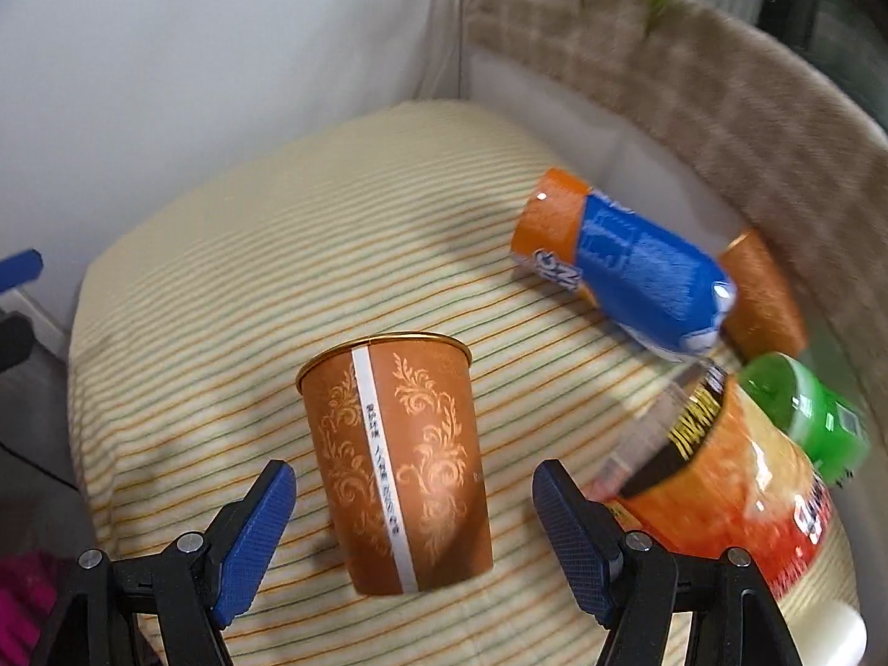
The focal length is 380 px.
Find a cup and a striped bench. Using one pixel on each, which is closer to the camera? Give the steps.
Cup: at (400, 466), depth ≈ 11.1 cm
Striped bench: at (187, 298), depth ≈ 22.1 cm
Comparison: 11.1 < 22.1
Answer: cup
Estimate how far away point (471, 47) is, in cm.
31.7
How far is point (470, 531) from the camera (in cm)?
11.1
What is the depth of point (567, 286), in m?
0.190
